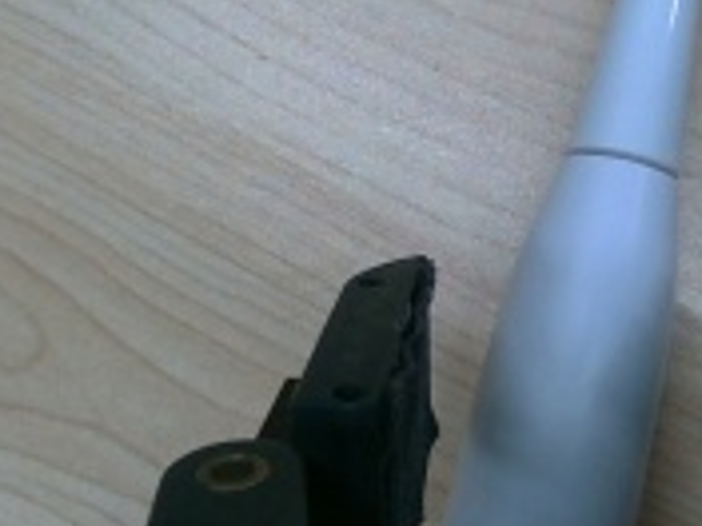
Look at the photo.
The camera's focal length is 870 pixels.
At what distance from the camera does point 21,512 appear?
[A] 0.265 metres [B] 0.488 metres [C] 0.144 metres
[C] 0.144 metres
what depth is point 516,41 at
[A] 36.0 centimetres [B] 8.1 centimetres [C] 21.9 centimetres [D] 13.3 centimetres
[D] 13.3 centimetres
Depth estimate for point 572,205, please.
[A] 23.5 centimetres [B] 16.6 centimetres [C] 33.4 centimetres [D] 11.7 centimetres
[D] 11.7 centimetres
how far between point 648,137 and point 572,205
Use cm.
1.5 centimetres
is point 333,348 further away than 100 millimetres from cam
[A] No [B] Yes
[A] No
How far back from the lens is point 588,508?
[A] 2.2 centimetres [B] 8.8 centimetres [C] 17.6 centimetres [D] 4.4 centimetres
[B] 8.8 centimetres
